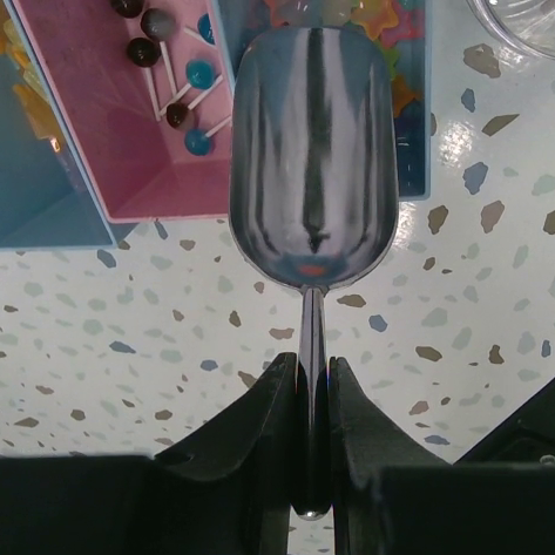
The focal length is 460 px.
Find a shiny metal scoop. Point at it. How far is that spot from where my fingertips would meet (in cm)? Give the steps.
Where the fingertips would meet: at (313, 361), depth ~ 14.8 cm
Shiny metal scoop: at (313, 194), depth ~ 12.8 cm
Ahead = object depth - fingertip depth = 12.8 - 14.8 = -2.0 cm
Right of the fingertips ~ 0.1 cm
Down from the fingertips ~ -5.0 cm
Total distance = sqrt(ahead**2 + right**2 + down**2) = sqrt((-2.0)**2 + 0.1**2 + (-5.0)**2) = 5.4 cm
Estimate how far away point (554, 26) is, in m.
0.207
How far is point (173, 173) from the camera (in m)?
0.249
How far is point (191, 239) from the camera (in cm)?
30.2
